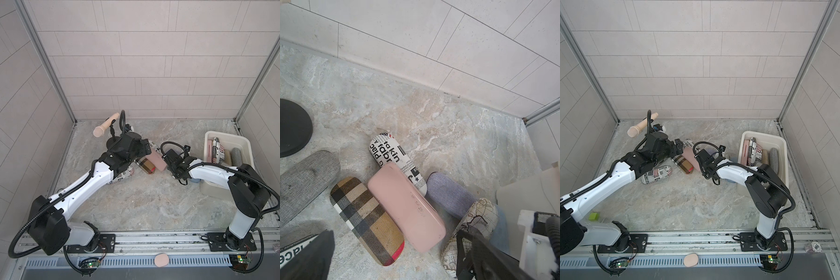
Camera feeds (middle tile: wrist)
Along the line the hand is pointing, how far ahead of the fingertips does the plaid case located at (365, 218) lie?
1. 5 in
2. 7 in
1.
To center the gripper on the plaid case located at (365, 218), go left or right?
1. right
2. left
2.
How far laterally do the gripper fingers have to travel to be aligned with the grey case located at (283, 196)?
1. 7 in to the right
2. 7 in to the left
2.
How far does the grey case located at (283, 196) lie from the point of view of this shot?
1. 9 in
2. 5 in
1.
